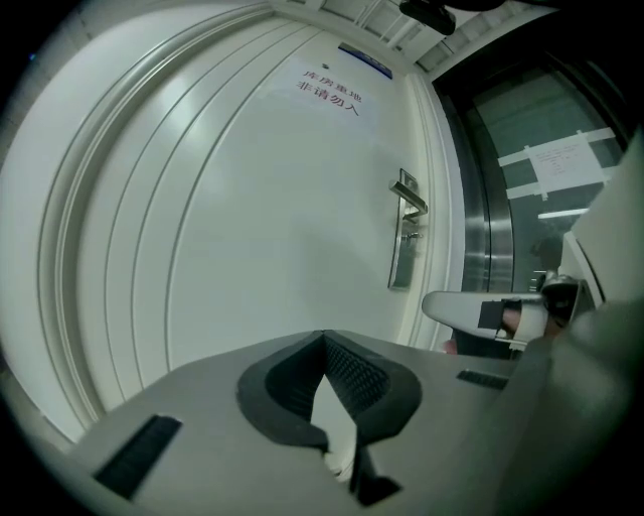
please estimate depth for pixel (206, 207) 210 mm
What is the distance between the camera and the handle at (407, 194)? 287 mm
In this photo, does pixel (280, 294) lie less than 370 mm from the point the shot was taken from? Yes
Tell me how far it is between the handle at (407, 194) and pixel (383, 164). 129 mm
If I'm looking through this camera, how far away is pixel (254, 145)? 237 mm
